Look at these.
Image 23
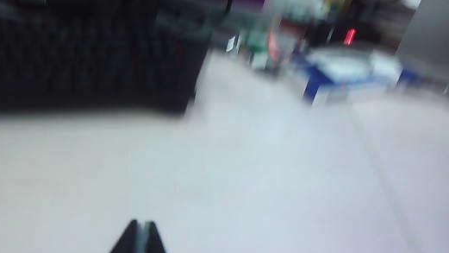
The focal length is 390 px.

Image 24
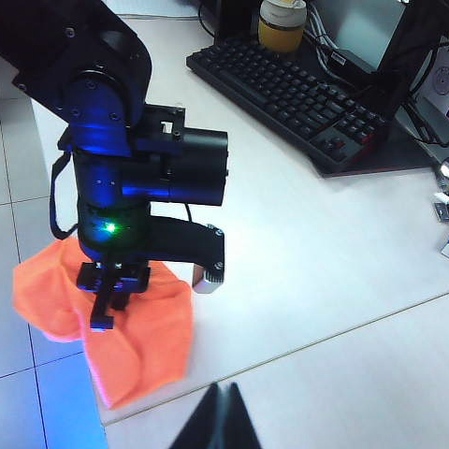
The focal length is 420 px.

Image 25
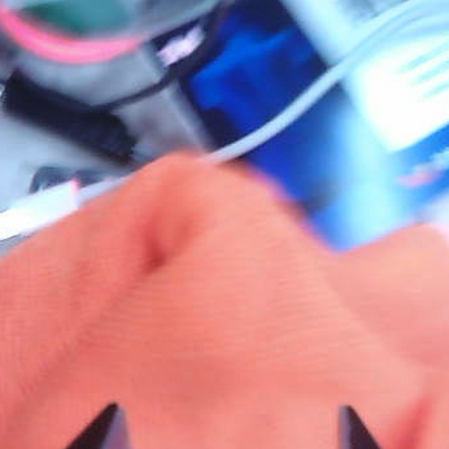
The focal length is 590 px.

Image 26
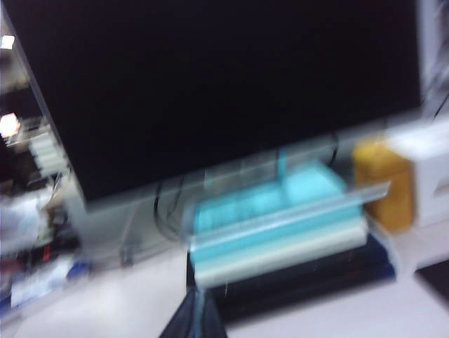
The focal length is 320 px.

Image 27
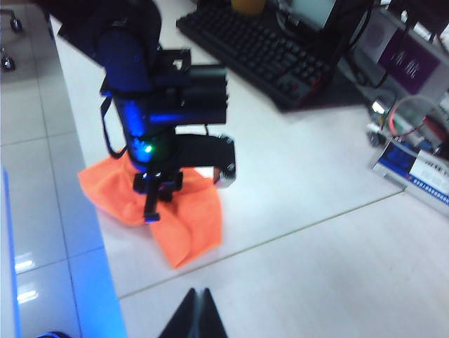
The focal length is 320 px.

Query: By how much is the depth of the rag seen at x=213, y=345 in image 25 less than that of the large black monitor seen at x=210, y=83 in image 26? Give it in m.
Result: 0.305
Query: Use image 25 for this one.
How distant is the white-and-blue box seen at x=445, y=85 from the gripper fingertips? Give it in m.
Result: 0.139
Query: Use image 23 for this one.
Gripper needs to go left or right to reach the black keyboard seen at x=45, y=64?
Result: left
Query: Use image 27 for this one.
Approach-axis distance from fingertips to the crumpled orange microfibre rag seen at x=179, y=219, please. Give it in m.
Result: 0.268
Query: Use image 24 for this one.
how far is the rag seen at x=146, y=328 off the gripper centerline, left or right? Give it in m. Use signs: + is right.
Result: -0.107
